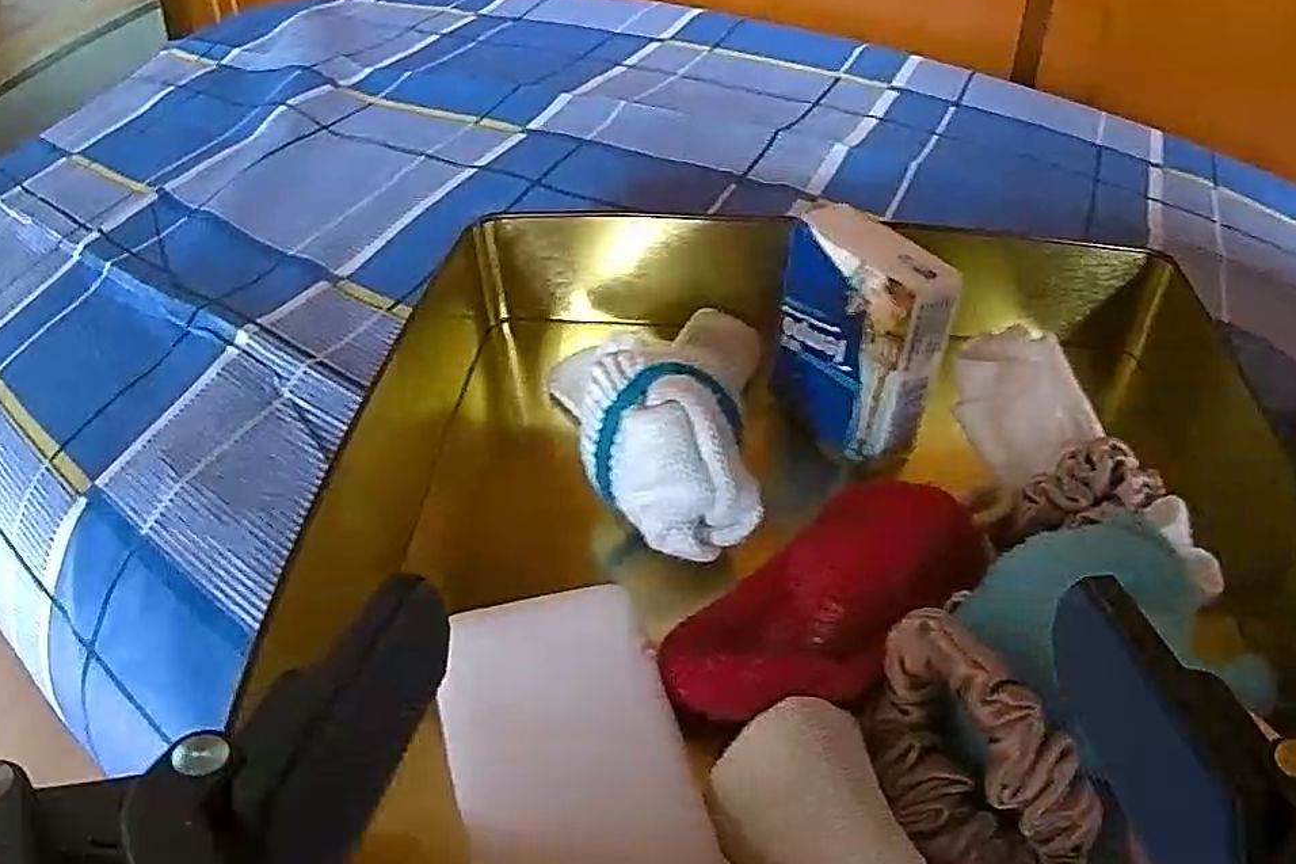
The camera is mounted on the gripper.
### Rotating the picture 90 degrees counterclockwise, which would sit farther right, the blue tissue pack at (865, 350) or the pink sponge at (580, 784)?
The pink sponge

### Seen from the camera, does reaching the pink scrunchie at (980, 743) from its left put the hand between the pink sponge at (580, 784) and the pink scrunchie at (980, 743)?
Yes

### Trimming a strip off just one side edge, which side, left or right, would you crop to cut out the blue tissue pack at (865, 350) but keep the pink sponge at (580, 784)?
Right

